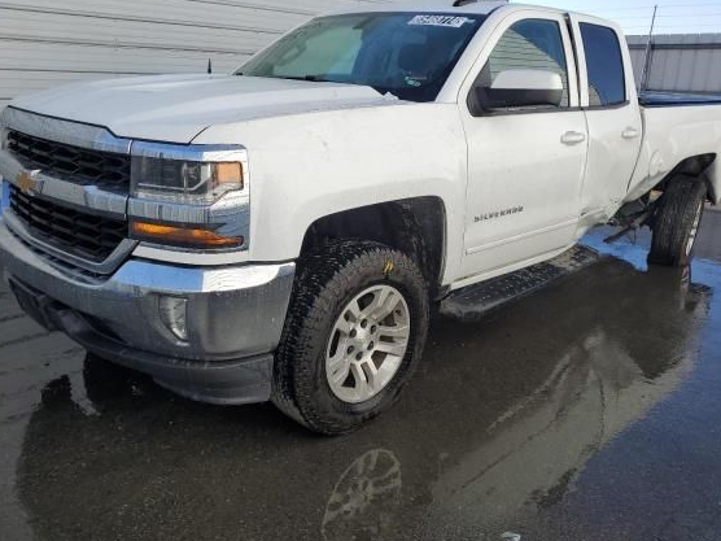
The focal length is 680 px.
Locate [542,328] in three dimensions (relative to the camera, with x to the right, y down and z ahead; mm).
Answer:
(1182, 378, 4443)

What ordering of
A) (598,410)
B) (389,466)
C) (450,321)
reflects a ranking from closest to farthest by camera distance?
(389,466) < (598,410) < (450,321)

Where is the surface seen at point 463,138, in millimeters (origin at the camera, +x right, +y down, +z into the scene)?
(484, -621, 3196)

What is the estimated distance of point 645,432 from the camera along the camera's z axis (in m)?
3.19

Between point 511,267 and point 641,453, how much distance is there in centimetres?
127

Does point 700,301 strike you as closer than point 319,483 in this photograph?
No

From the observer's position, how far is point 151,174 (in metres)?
2.39

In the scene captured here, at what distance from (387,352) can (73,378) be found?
1.63m

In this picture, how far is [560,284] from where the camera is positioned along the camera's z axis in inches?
213

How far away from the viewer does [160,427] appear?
3.08m

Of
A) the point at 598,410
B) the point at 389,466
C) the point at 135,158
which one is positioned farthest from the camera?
the point at 598,410

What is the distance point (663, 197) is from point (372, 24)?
3182 millimetres

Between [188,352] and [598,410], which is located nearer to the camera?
[188,352]

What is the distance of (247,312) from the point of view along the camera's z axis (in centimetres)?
246

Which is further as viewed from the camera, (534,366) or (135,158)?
(534,366)

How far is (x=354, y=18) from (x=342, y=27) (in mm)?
104

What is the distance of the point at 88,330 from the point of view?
273 cm

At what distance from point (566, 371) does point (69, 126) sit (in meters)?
2.81

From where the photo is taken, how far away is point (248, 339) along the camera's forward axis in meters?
2.51

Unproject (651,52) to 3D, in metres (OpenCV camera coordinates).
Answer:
(8.02, -6.00, 18.70)

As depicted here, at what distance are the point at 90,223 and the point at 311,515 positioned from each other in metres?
1.39

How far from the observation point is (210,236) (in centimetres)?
238

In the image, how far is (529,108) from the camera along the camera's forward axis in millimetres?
3683
